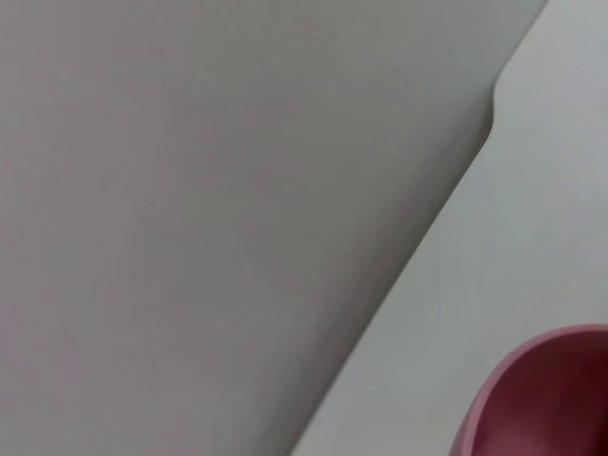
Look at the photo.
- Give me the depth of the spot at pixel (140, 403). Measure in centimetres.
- The distance between the lens and the spot at pixel (140, 403) is 34.3 centimetres.
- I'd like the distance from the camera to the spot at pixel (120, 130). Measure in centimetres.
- In camera coordinates, the spot at pixel (120, 130) has a depth of 28.5 centimetres.
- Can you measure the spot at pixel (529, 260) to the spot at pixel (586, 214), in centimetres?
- The distance separating the spot at pixel (529, 260) and the spot at pixel (586, 214) is roughly 4.4 centimetres.
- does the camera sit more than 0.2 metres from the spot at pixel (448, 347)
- yes
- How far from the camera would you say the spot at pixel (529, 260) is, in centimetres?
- The spot at pixel (529, 260) has a depth from the camera of 36.7 centimetres.
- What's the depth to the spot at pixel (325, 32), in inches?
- The camera sees the spot at pixel (325, 32) at a depth of 13.4 inches.
